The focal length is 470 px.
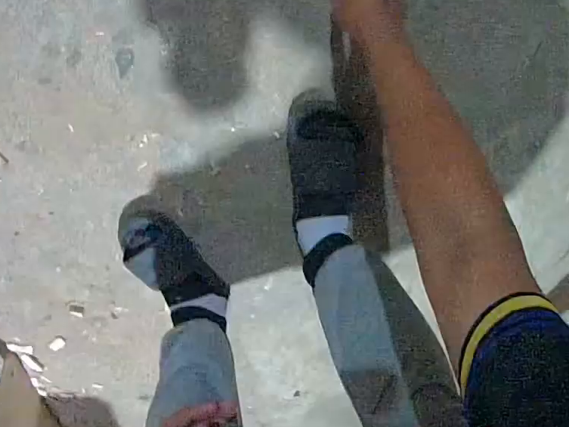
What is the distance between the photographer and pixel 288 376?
46.22 inches

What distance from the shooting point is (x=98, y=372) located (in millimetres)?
1027

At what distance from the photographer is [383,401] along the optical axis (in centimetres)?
48.9

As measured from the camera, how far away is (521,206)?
36.18 inches

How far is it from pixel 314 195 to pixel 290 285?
242 millimetres

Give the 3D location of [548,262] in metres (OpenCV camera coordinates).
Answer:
(0.704, 0.140, 1.086)

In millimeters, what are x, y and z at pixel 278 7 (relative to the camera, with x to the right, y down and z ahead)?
(-1, -274, 581)

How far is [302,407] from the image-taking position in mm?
1310

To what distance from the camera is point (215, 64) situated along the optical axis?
2.024ft

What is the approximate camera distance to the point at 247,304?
36.43 inches

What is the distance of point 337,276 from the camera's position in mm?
641

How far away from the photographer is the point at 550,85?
742 millimetres

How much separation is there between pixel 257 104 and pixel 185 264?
0.314m

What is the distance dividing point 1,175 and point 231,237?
40.5 centimetres

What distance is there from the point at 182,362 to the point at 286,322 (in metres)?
0.359

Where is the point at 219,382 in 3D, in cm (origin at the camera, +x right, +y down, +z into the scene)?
(-9.5, 26.7, 69.5)
